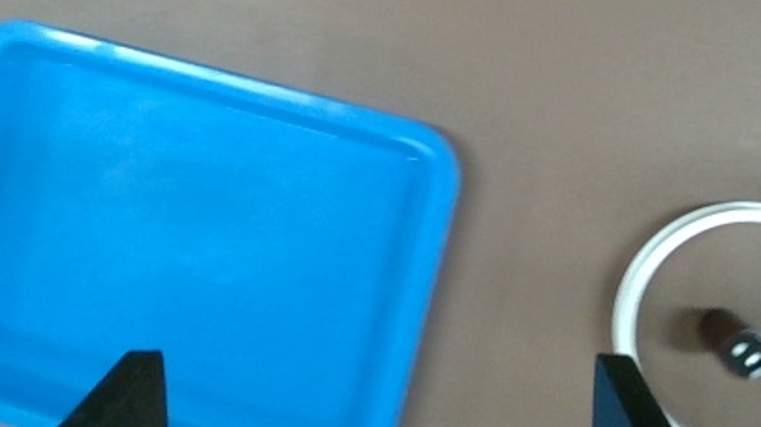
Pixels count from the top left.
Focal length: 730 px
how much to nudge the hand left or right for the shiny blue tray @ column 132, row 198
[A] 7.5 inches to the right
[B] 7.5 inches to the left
[B]

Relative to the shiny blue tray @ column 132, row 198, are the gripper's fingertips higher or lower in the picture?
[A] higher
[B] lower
[B]

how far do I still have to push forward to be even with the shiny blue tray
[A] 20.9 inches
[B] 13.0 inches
[B]

